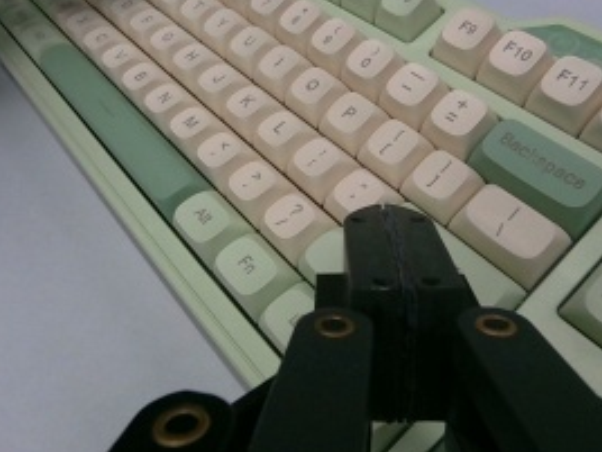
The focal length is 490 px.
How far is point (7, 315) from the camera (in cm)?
17.7
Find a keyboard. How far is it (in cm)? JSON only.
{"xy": [270, 88], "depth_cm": 17.7}
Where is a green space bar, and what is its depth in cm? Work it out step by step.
Location: (167, 178)
Opposite edges: (102, 140), (136, 111)
Size in the image = sqrt((136 - 102)^2 + (140 - 111)^2) = 45 px
True size ≈ 1.6 cm
Distance = focal length * true size / size in the image = 490 * 1.6 / 45 = 17.4 cm
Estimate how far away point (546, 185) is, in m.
0.128
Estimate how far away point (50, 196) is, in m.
0.204
